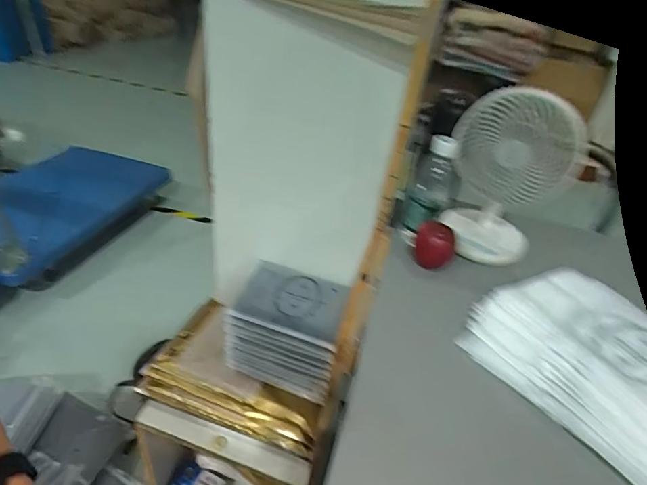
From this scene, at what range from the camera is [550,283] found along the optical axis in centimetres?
59.9

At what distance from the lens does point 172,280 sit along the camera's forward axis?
152.6 centimetres

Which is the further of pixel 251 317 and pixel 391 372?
pixel 251 317

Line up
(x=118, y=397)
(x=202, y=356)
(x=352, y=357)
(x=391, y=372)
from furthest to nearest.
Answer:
(x=118, y=397)
(x=202, y=356)
(x=391, y=372)
(x=352, y=357)

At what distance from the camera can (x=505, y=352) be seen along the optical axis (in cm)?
48.6

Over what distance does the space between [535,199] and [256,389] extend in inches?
23.69

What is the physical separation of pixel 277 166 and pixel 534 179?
66.2cm

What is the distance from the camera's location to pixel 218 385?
2.546 ft

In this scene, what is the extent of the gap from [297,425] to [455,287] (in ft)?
1.300

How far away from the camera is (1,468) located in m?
0.283

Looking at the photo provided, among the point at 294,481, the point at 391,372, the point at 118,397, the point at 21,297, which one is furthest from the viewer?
the point at 21,297

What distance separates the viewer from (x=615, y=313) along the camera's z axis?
569 millimetres

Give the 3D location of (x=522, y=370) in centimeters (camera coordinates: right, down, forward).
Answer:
(23.1, 14.9, 46.9)

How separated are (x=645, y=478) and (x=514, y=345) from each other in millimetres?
165

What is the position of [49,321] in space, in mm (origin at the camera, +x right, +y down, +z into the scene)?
(-925, 266, 1358)

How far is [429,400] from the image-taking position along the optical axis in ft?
2.036

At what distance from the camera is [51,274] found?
4.484 feet

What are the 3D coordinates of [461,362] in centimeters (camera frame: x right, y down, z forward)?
(20.6, 17.9, 59.9)

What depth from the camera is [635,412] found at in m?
0.438

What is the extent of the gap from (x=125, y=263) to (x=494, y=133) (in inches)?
53.74

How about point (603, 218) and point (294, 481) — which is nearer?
point (294, 481)

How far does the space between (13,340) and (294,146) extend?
3.694 feet

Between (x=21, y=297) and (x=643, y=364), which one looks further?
(x=21, y=297)
